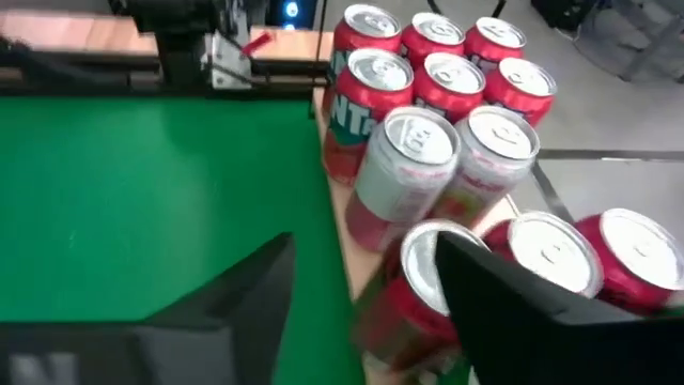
Which direction, left or right, do you sweep the silver-topped pale can seen at column 499, row 139 to get it farther from the gripper, as the camera sees it?
right

Sorting the silver-topped pale can seen at column 499, row 139 and the Coke Zero can seen at column 450, row 79 by pixel row counted from the top, smallest first, which ends up first in the list: the Coke Zero can seen at column 450, row 79 or the silver-topped pale can seen at column 499, row 139?
the Coke Zero can

